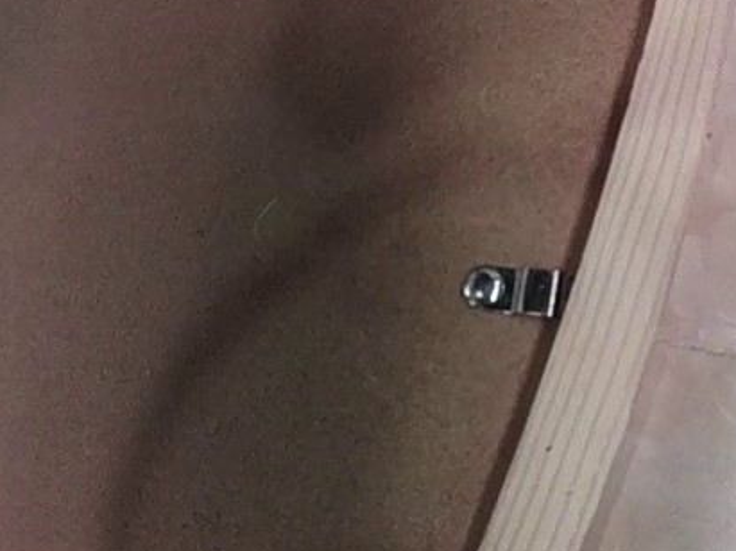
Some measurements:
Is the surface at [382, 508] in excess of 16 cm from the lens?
nope
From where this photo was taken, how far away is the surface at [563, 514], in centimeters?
around 9.1 cm
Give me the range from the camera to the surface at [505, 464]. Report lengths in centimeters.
around 10.0 cm
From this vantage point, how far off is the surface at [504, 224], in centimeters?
around 11.1 cm
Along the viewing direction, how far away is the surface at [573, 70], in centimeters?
around 11.4 cm
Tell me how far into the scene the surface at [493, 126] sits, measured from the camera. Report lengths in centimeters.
around 11.7 cm
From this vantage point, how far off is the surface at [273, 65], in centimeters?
around 13.8 cm
